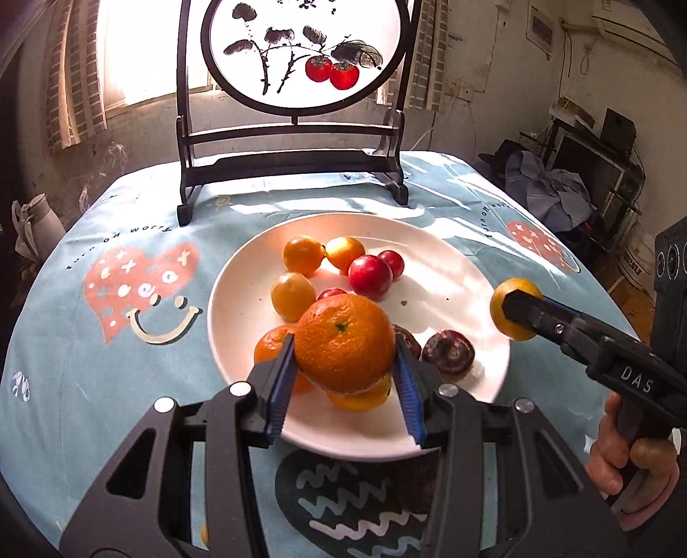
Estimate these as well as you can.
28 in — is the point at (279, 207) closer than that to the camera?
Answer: yes
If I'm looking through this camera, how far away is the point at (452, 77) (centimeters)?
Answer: The point at (452, 77) sits about 87.0 cm away.
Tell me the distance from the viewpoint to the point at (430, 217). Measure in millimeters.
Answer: The camera is 384 mm from the point at (430, 217).
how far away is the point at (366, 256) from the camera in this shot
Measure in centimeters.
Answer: That's 23.5 cm.
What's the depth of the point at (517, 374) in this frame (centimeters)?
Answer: Depth: 19.5 cm.
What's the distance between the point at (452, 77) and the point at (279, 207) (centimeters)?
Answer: Roughly 110.7 cm.
